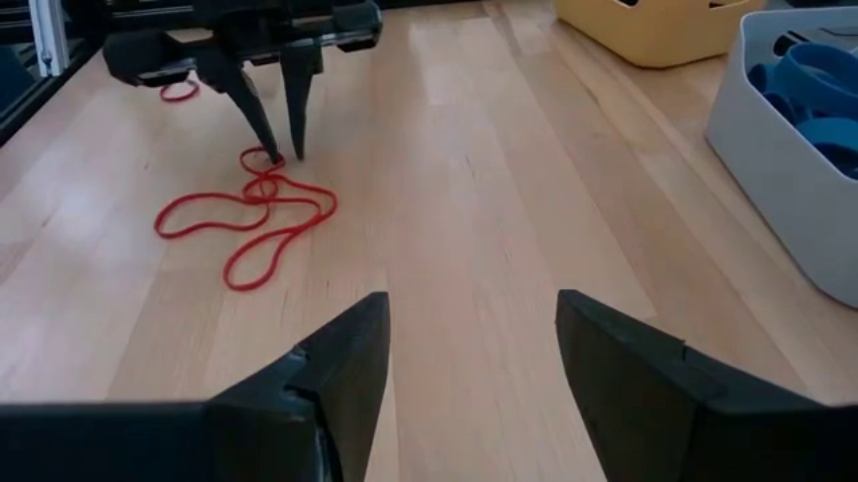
How far sideways must you move the gripper to be aligned with the pale grey basket located at <802, 194>? No need to be exact.

192 mm to the right

In the tool frame, where vertically is the yellow basket located at <660, 32> compared with the gripper's line of pointing? No need to be exact.

94 mm up

In the direction the gripper is pointing, how far off is the yellow basket located at <660, 32>? No need to be exact.

323 mm

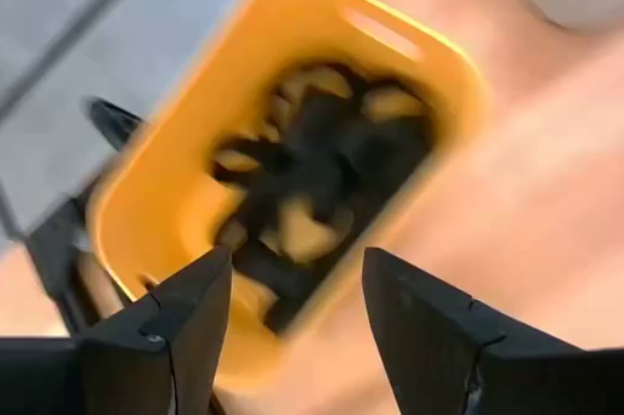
How far sideways must you move the gripper to be aligned with the yellow basket located at <307, 21>? No need to be exact.

17 mm to the right

In the tool frame, where vertically is the yellow basket located at <307, 21> compared with the gripper's line of pointing? No need to be exact.

76 mm up

In the direction the gripper is pointing, how far off is the yellow basket located at <307, 21>? No need to be exact.

157 mm

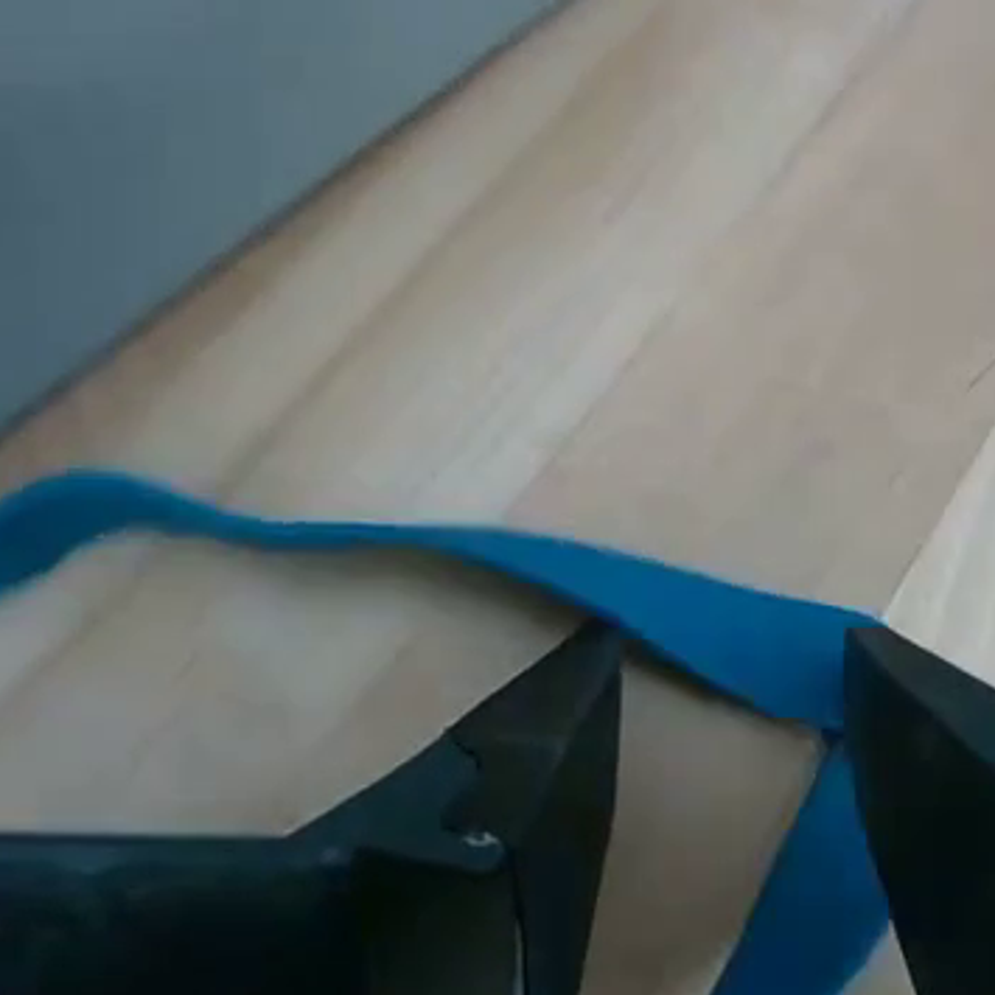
How far sideways must you move the gripper to be aligned with the blue strip located at <752, 640>? No need to be exact.

5 mm to the right

In the tool frame, where vertically is the blue strip located at <752, 640> compared with the gripper's line of pointing? No need to be exact.

3 mm up

